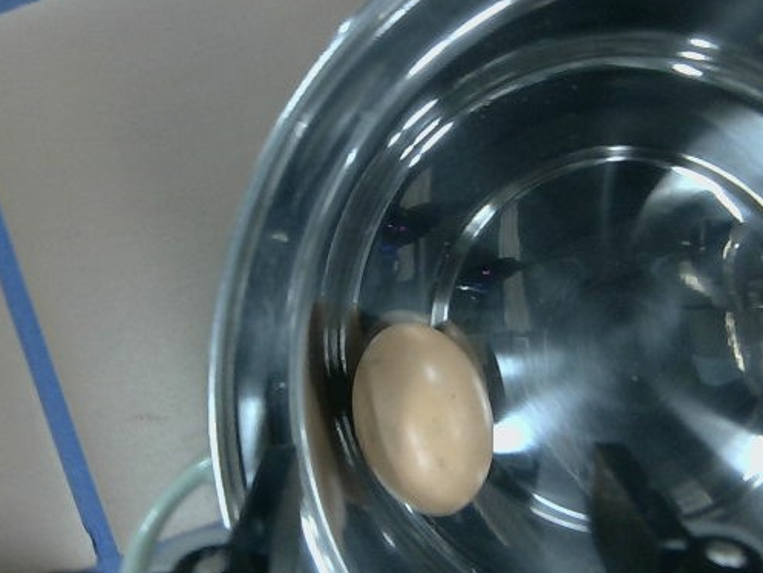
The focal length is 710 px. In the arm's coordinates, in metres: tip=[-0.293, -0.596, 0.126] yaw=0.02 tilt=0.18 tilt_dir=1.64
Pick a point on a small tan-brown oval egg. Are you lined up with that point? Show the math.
Small tan-brown oval egg: pixel (422, 414)
Where the gripper would land: (432, 432)
Error right in the image ≈ -0.003 m
Error up in the image ≈ 0.006 m
Image right, in the arm's axes = (cos(yaw), sin(yaw)) = (cos(0.02), sin(0.02)) = (1.000, 0.020)
Image up, in the arm's axes = (-sin(yaw), cos(yaw)) = (-0.020, 1.000)
Move = error right * image right + error up * image up = -0.003 * (1.000, 0.020) + 0.006 * (-0.020, 1.000) = (-0.003, 0.006) m
Target = tip + move = (-0.293, -0.596) + (-0.003, 0.006) = (-0.296, -0.590) m
Length of the move = sqrt((-0.003)^2 + 0.006^2) = 0.007 m
Lined up (within 0.02 m)? 0.007 < 0.02, so yes
